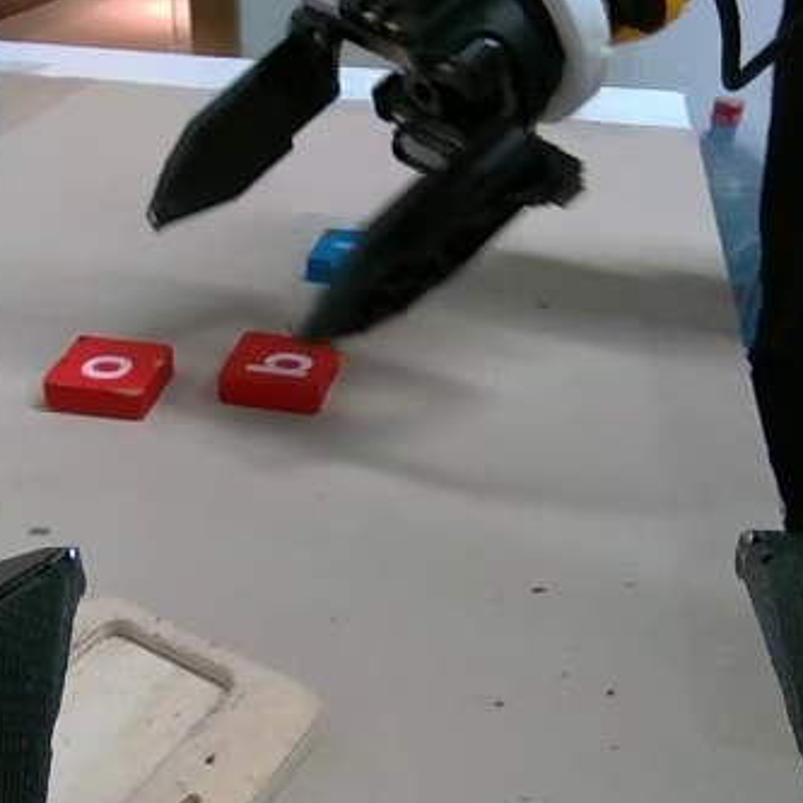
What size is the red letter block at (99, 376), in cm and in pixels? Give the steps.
Real span: about 3.4 cm
Endpoints: (50, 371), (165, 384)
Apparent span = sqrt((165 - 50)^2 + (384 - 371)^2) = 116 px
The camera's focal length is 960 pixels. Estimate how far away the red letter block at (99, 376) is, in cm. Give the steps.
Distance = focal length * real span / apparent span = 960 * 3.4 / 116 = 28.1 cm
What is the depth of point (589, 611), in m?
0.22
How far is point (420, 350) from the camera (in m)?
0.32
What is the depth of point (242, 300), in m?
0.34
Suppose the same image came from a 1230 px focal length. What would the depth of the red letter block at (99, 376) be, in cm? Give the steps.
Distance = focal length * real span / apparent span = 1230 * 3.4 / 116 = 36.1 cm
